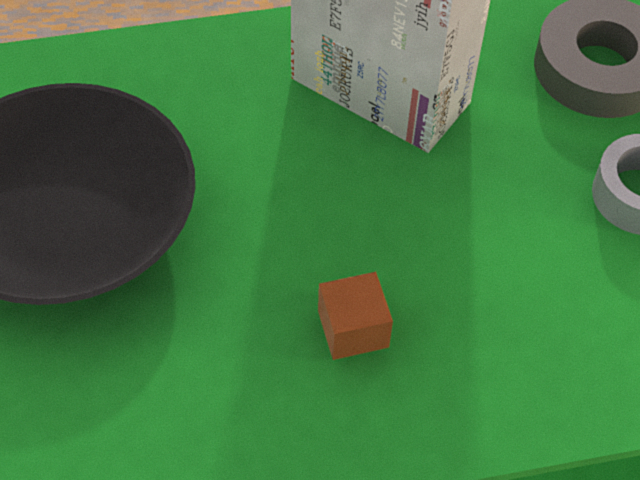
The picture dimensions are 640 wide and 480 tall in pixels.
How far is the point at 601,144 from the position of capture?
583 mm

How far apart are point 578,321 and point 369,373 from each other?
100 mm

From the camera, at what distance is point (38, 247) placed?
21.14 inches

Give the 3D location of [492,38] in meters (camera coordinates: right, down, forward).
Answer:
(0.093, -0.109, 0.623)

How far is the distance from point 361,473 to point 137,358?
112 mm

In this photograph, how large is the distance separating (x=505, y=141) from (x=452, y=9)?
107 millimetres

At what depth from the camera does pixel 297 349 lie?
51.4 cm

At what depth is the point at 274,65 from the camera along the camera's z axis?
1.998 feet

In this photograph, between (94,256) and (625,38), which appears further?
(625,38)

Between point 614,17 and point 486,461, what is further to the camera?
point 614,17

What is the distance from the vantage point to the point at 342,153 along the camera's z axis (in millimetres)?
577

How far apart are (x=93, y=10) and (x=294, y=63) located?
181.8 cm

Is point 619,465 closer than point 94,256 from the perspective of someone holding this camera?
No

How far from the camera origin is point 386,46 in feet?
1.76

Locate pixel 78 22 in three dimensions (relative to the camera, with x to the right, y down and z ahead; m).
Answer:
(-0.482, -0.434, 2.297)

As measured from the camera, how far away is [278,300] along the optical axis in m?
0.53

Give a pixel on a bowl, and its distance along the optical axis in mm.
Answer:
(86, 191), 556 mm

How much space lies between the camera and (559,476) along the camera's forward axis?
2.194 ft
